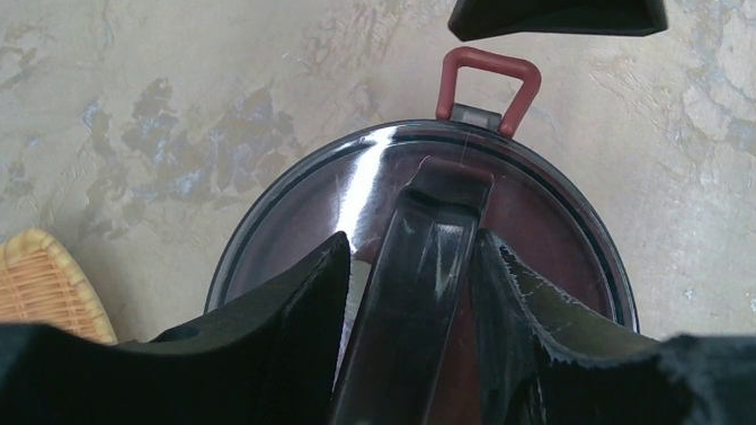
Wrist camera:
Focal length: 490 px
What forward advance puts the fingertips level with the woven orange fan-shaped tray seen at (21, 284), in centimeters? Leave out the unit.

7

Which way to the woven orange fan-shaped tray seen at (21, 284) from the tool tip, left or right?

left

